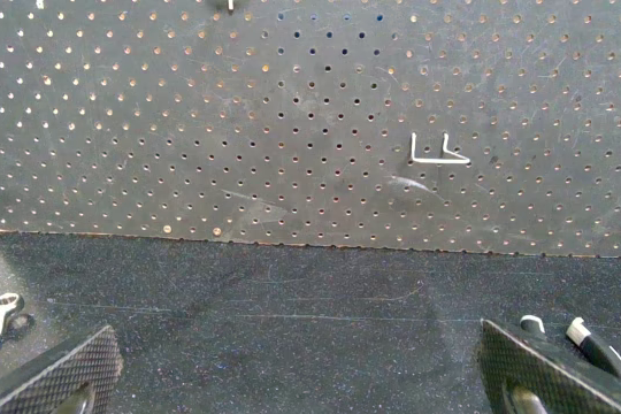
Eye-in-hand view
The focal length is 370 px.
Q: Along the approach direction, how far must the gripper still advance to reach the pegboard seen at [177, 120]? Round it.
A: 26cm
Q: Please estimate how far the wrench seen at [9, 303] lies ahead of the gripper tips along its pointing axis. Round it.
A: 16cm
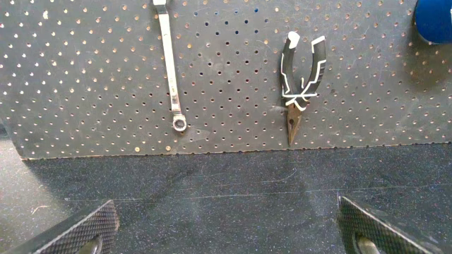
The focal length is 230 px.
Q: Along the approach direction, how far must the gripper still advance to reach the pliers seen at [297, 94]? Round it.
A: 25cm
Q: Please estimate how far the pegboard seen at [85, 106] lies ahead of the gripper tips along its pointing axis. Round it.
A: 24cm
